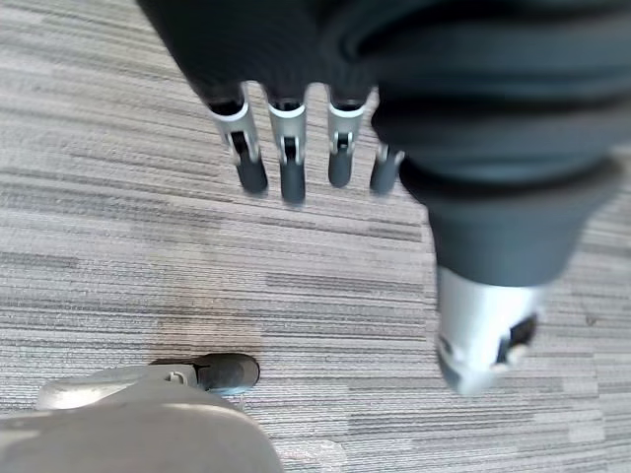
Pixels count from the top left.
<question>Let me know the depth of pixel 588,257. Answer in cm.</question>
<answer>81.9 cm</answer>
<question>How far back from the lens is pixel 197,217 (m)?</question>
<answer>0.568 m</answer>
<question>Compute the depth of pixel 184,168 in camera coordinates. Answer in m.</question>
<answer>0.582 m</answer>
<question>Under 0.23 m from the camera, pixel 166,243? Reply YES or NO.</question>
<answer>NO</answer>
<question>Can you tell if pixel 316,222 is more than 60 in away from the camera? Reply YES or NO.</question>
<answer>NO</answer>
